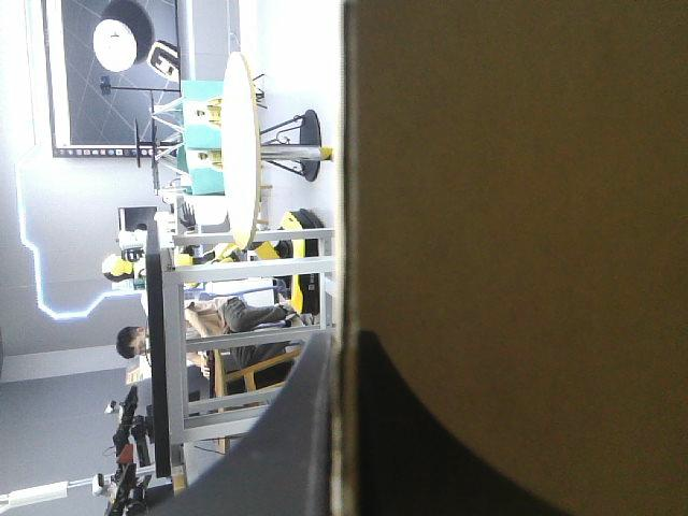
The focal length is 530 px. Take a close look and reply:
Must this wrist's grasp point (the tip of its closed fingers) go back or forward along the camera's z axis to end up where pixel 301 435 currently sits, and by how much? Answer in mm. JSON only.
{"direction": "back", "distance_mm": 44}

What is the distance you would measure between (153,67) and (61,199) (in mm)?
1230

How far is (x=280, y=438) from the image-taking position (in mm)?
76

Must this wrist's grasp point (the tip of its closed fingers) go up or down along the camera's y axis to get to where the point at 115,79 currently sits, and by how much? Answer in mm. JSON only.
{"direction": "up", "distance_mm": 1187}

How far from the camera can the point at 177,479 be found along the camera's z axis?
5.870 ft

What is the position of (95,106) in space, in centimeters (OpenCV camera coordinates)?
(-185.0, -94.6, 406.2)

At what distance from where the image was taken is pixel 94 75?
13.201ft

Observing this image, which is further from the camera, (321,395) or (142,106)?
(142,106)

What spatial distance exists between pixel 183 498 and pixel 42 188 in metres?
4.60

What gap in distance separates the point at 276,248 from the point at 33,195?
7.044ft

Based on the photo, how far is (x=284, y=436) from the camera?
76 millimetres

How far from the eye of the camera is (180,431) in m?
1.75

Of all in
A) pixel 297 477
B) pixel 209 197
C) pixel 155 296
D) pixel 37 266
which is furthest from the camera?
pixel 37 266

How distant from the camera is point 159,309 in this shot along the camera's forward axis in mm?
1593

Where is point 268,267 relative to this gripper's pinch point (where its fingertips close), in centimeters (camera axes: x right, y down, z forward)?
(-22.8, 8.1, 156.3)

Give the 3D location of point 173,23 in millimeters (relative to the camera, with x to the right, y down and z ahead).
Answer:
(-1258, -1584, 4066)

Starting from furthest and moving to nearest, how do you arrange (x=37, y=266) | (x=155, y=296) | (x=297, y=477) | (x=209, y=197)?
(x=37, y=266) → (x=209, y=197) → (x=155, y=296) → (x=297, y=477)

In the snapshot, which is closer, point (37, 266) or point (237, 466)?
point (237, 466)

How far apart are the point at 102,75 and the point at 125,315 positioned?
1.87 metres

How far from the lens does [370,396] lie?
8.8 cm

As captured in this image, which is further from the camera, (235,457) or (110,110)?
(110,110)

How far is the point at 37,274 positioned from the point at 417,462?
4720mm

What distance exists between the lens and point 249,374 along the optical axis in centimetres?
313.3

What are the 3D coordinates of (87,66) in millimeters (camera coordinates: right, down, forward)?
(-1881, -1238, 4010)

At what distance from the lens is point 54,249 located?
414.6cm

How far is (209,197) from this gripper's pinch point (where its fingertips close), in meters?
2.99

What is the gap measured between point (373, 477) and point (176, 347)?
1711 millimetres
